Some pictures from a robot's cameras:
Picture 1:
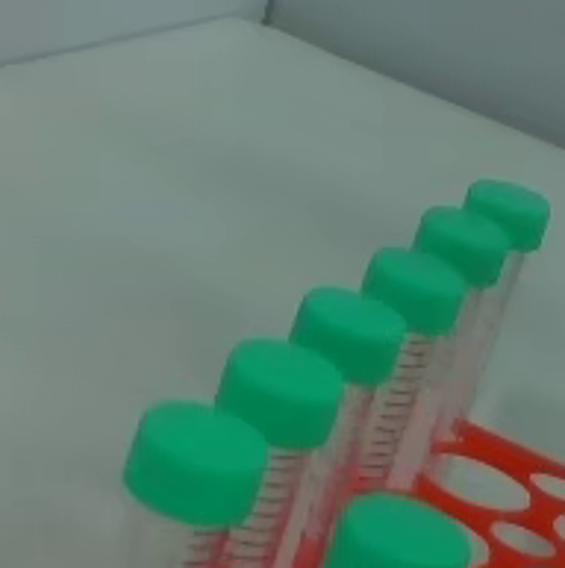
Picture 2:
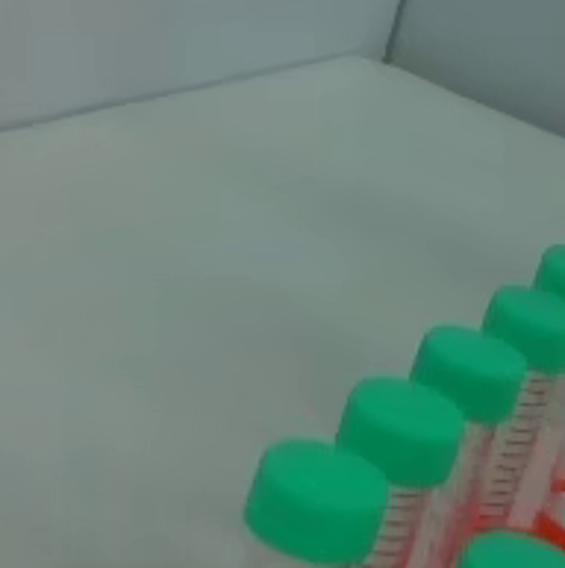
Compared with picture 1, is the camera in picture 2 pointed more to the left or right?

left

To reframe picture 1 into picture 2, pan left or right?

left

